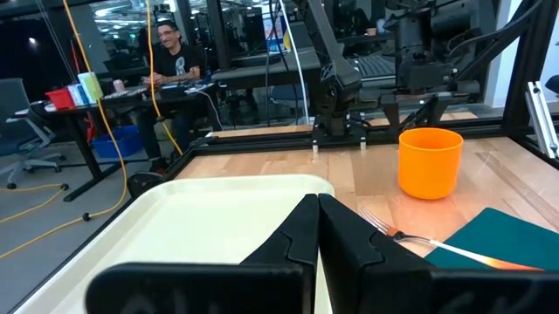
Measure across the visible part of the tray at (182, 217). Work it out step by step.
Physical size ~ 38.5 cm
Edge pixels: (62, 268), (328, 182)
Apparent size = sqrt((328 - 62)**2 + (268 - 182)**2) = 280 px
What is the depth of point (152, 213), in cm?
48.4
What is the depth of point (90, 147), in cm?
233.8
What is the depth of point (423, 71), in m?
0.424
